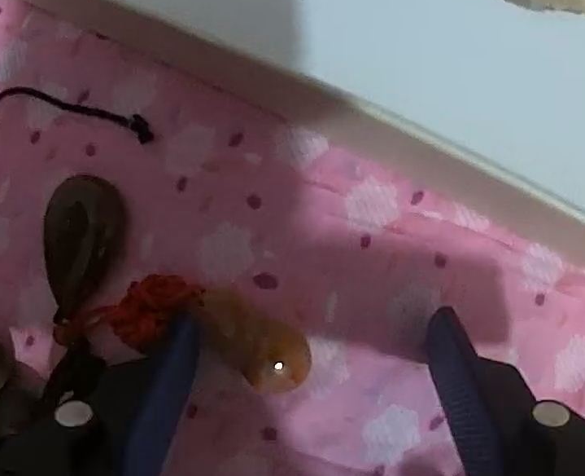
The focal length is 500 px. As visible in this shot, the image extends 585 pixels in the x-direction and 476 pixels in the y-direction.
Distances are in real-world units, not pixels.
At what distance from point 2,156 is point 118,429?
105 mm

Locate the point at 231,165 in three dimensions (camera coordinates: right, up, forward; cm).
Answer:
(-1.7, 1.9, 13.5)

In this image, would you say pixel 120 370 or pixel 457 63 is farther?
pixel 457 63

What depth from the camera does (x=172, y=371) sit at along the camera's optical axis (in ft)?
0.308

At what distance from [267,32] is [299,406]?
0.106 m

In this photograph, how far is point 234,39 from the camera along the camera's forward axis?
140mm

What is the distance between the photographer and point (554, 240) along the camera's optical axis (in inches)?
4.66

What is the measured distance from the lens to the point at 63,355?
123 mm

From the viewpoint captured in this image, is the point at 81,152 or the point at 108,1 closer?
the point at 108,1

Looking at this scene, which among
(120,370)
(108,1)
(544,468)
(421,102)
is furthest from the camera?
(421,102)

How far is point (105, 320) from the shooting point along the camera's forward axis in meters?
0.128

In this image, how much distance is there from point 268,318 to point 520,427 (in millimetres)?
71

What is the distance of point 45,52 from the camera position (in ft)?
0.468

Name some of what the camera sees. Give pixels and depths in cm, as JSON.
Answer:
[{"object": "amber pendant", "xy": [259, 342], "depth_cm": 12.3}, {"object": "brown teardrop pendant", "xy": [83, 228], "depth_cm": 12.7}, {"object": "red knot", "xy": [146, 307], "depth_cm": 12.6}]

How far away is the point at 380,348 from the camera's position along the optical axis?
12.6cm

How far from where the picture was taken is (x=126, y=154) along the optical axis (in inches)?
5.38

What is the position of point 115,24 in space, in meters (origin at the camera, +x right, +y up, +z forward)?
(-0.050, 0.059, 0.126)

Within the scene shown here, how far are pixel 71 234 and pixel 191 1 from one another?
8.0cm
